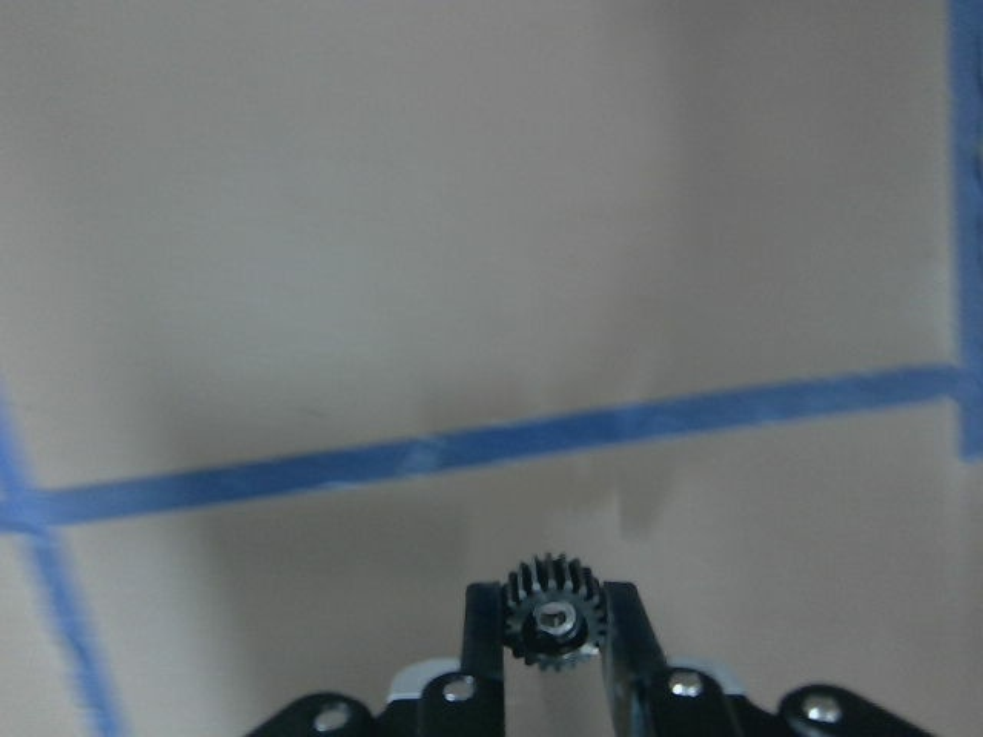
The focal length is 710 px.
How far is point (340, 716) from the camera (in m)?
0.10
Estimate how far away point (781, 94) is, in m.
0.18
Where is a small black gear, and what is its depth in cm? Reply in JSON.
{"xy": [555, 598], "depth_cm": 14.7}
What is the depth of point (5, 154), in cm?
18.6
